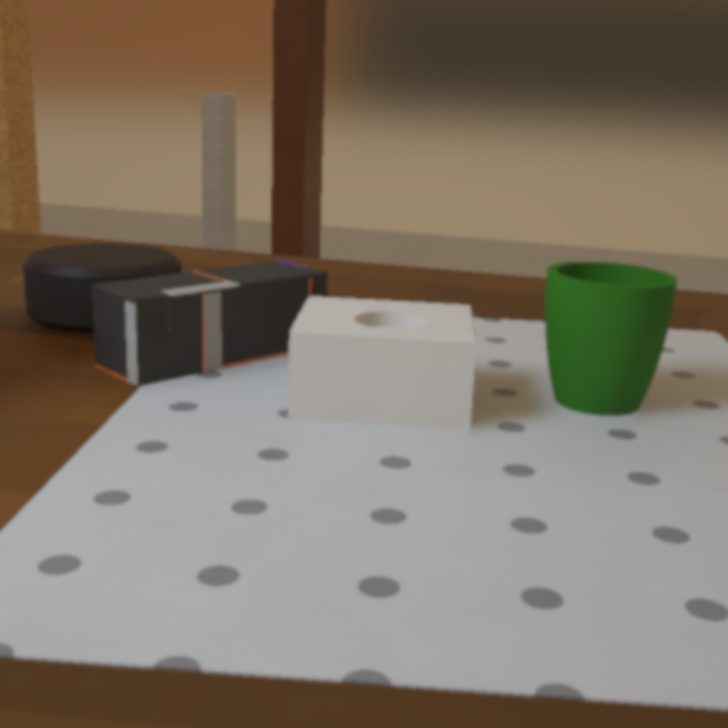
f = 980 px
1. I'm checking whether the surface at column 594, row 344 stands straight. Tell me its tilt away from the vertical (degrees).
Approx. 7 degrees.
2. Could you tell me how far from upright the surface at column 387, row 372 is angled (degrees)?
Approx. 0 degrees.
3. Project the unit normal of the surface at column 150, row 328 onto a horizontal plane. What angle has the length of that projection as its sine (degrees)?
Approx. 90 degrees.
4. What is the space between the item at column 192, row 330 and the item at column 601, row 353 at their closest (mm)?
Approx. 119 mm.
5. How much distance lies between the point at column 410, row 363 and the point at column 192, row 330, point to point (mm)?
Approx. 113 mm.
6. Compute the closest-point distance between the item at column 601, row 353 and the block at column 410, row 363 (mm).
Approx. 32 mm.
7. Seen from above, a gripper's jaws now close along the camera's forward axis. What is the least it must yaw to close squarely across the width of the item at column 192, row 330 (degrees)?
Approx. 44 degrees.
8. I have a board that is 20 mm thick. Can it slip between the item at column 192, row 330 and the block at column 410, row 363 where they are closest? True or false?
True.
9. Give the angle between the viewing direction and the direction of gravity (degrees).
Approx. 73 degrees.
